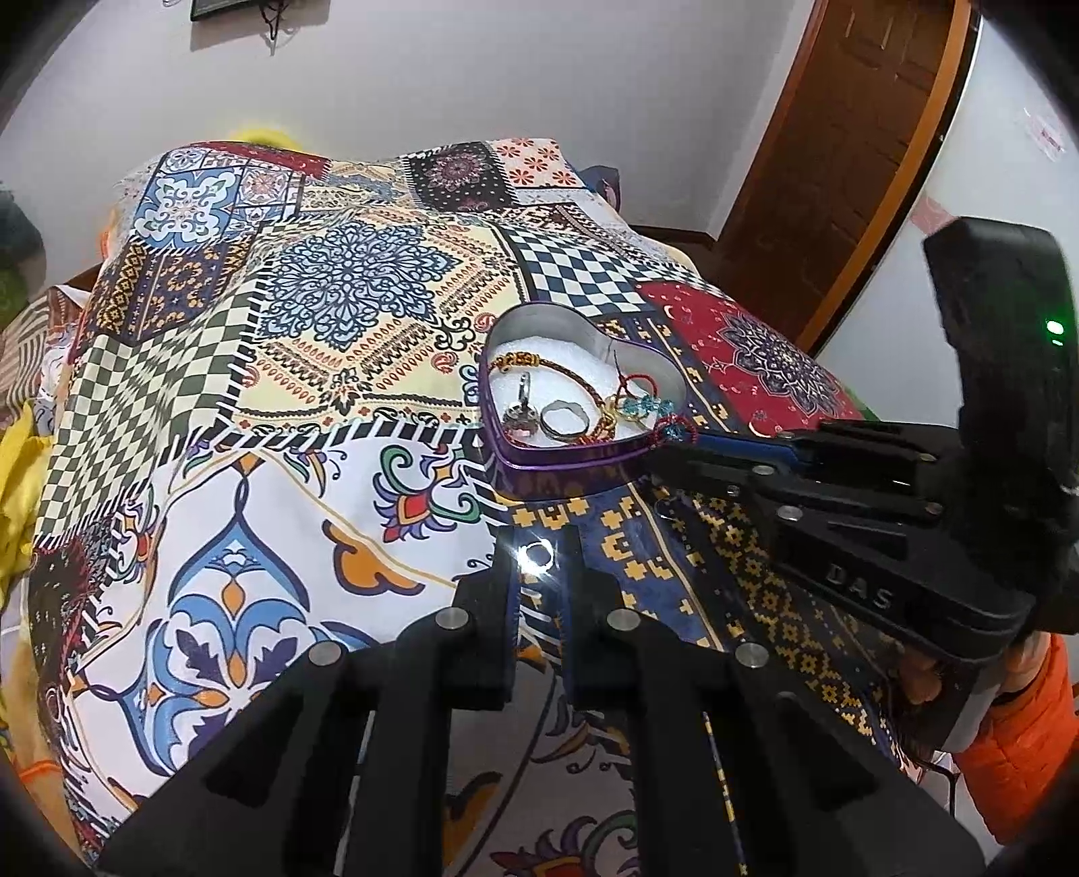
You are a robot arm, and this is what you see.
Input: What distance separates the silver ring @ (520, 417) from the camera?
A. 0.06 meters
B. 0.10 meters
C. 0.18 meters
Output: C. 0.18 meters
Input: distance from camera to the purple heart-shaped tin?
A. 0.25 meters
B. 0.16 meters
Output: B. 0.16 meters
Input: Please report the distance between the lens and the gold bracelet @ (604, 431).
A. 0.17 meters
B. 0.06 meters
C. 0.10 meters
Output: A. 0.17 meters
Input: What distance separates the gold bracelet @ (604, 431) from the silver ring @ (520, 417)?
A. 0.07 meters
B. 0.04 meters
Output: B. 0.04 meters
